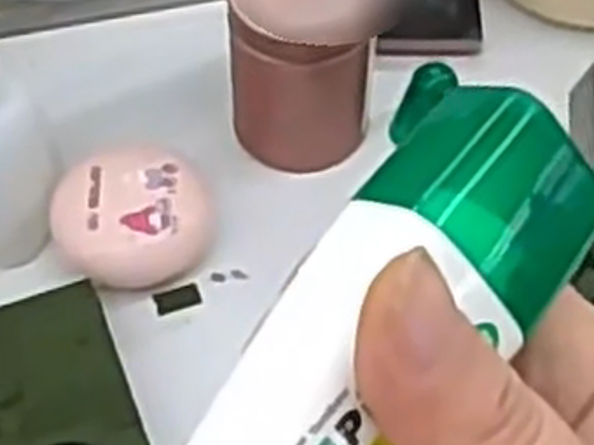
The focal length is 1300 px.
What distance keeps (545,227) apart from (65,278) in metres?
0.220

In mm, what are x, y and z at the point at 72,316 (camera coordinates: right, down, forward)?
(-66, 28, 379)

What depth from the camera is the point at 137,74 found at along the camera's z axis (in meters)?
0.517

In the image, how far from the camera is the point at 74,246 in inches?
15.16

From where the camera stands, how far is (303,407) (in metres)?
0.181

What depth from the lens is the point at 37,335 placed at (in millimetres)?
371

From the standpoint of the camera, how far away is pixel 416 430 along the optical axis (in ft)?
0.577

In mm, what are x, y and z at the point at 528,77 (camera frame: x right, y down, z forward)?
(79, -49, 443)

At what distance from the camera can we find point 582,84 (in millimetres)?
441

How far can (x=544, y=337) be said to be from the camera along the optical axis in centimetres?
21.7

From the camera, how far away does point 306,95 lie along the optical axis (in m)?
0.392

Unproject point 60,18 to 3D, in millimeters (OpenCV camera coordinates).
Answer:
(-85, -73, 460)

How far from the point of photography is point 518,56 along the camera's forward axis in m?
0.446
